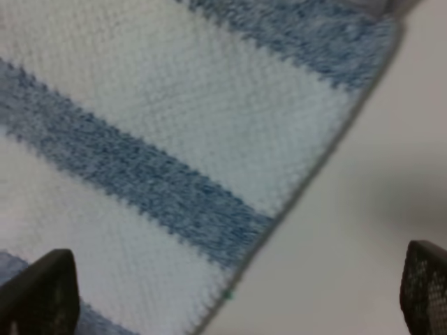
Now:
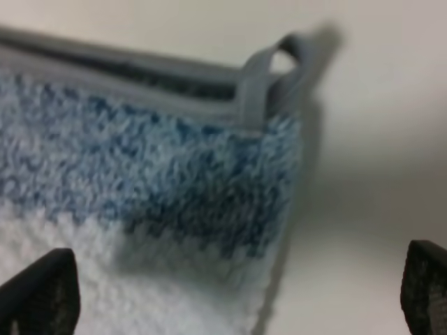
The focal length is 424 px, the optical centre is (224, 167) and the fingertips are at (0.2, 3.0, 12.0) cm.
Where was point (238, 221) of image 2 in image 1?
[346, 68]
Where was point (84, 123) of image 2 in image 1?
out of view
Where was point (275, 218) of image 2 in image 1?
[366, 73]
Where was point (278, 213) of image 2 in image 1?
[369, 72]
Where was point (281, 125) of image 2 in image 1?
[389, 19]
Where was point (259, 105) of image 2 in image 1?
[383, 3]
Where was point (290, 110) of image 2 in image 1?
[395, 14]
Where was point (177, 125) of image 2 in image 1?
[333, 5]
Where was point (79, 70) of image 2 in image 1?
out of view
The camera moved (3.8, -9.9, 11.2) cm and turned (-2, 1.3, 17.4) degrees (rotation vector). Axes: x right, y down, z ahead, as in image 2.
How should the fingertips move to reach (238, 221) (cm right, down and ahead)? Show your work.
Match in image 1: (346, 68)
Lens distortion: small
Without the rotation = (346, 68) rotated by (2, -1.3, -17.4) degrees = (299, 22)
Disparity in y = 22 - 221 = -199 px
Pixels from centre = 22 - 167 = -145 px
Depth = (focal length × move down - pixels from centre × move ahead) / disparity = (424 × (-9.9) - (-145) × 11.2) / (-199) = (-4197.6 - (-1624)) / (-199) = -2573.6 / (-199) = 12.9 cm
Right of the camera = (x - centre x) × depth / focal length = (238 - 224) × 12.9 / 424 = 0.4 cm
Down from the camera = (y - centre y) × depth / focal length = (221 - 167) × 12.9 / 424 = 1.6 cm
From the fingertips = (right, down, depth) - fingertips = (0.4, 1.6, 12.9) - (0.2, 3.0, 12.0) = (0.2, -1.4, 0.9) cm
Between the fingers? maybe
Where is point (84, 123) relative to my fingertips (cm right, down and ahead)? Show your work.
Match in image 1: out of view, so can't triangulate
Depth by eye ≈ 12.7 cm
Right of the camera = (x - centre x) × depth / focal length = (84 - 224) × 12.7 / 424 = -4.2 cm
Down from the camera = (y - centre y) × depth / focal length = (123 - 167) × 12.7 / 424 = -1.3 cm
From the fingertips = (right, down, depth) - fingertips = (-4.2, -1.3, 12.7) - (0.2, 3.0, 12.0) = (-4.4, -4.3, 0.7) cm
Between the fingers? no
